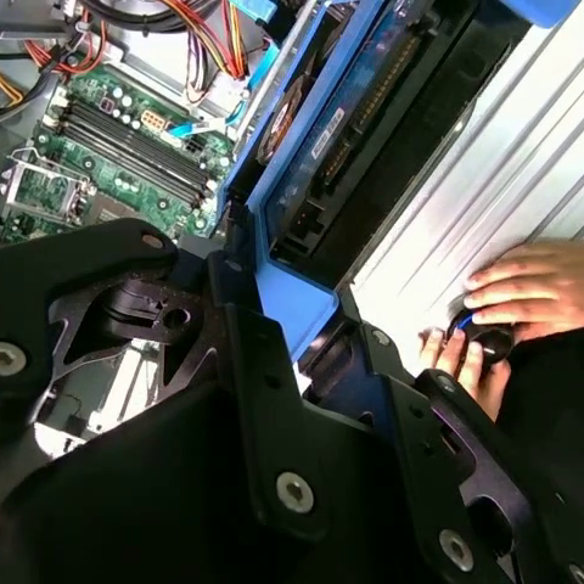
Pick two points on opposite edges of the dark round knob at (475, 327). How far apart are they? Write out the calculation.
Real size ≈ 6.1 cm
Edge pixels: (458, 314), (508, 353)
Size in the image = √((508 - 458)² + (353 - 314)²) = 63 px
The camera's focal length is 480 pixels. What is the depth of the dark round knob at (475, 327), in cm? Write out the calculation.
Depth = focal length × real size / size in the image = 480 × 6.1 / 63 = 46.5 cm
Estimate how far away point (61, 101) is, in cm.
39.5
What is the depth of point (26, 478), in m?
0.06
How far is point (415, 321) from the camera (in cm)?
53.0
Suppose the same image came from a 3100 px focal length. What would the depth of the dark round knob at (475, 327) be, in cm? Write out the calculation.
Depth = focal length × real size / size in the image = 3100 × 6.1 / 63 = 300.2 cm
